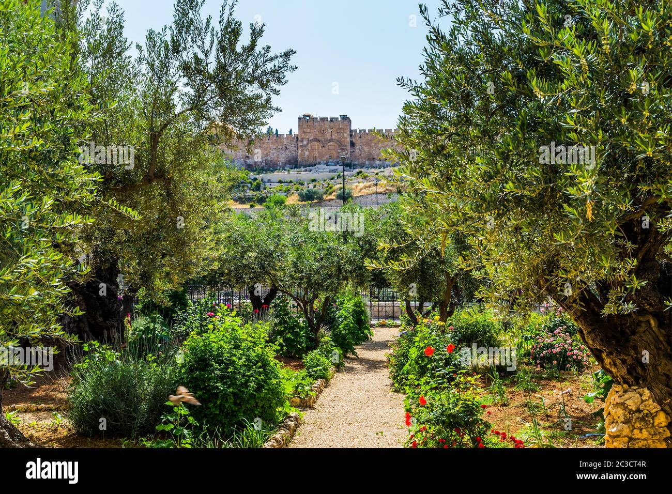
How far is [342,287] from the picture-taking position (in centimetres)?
1281

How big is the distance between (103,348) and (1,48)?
4523mm

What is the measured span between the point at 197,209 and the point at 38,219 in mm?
4677

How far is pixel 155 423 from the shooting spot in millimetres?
5871

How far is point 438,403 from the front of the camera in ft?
16.3

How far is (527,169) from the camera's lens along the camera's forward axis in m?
3.27

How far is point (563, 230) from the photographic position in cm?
319

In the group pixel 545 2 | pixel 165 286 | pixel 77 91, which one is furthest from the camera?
pixel 165 286

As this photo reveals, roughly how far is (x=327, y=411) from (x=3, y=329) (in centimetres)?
549

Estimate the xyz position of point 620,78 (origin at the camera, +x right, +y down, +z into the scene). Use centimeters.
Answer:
(173, -102, 312)

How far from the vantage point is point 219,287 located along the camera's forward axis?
1659 cm

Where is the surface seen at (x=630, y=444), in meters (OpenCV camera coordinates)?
(2.34, 1.56, 4.08)

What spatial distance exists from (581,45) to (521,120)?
54 cm

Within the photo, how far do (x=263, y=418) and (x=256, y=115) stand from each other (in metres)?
4.29

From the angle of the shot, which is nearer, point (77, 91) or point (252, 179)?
point (77, 91)

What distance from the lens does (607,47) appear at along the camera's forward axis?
3.09 meters

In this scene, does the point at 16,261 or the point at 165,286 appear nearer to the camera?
the point at 16,261

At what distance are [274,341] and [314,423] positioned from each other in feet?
16.1

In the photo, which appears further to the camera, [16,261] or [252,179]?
[252,179]

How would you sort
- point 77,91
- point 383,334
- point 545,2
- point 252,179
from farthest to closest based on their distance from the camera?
point 252,179 → point 383,334 → point 77,91 → point 545,2

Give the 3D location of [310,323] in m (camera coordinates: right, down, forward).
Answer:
(-0.65, 1.92, 12.99)

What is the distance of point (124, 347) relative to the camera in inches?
419

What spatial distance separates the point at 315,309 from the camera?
53.3ft
